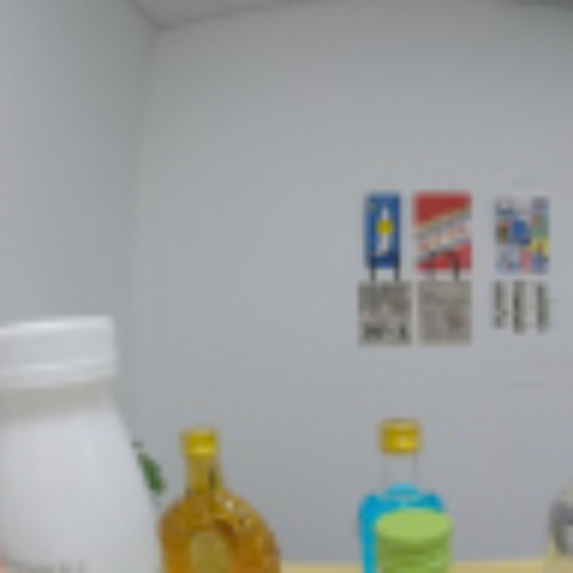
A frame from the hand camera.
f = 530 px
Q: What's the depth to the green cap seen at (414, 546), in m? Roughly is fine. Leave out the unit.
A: 0.10
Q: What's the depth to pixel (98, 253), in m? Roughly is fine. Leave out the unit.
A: 1.86
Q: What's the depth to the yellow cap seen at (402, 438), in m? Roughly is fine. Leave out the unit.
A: 0.21
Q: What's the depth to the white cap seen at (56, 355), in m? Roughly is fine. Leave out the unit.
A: 0.12
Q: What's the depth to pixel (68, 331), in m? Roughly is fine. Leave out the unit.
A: 0.13
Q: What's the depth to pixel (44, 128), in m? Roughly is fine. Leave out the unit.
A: 1.51
